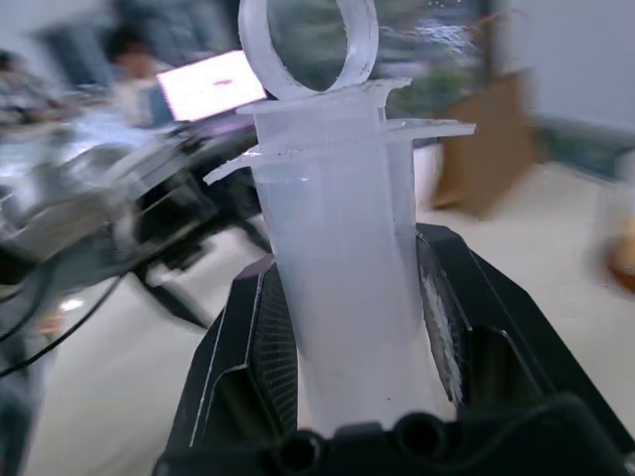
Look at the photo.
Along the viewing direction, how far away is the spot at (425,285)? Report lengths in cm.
8.7 cm
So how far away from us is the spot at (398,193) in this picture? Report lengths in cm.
8.3 cm
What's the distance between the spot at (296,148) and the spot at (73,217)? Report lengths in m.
0.261 m
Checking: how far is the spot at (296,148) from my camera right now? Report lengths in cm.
8.0 cm
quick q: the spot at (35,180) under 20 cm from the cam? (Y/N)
N
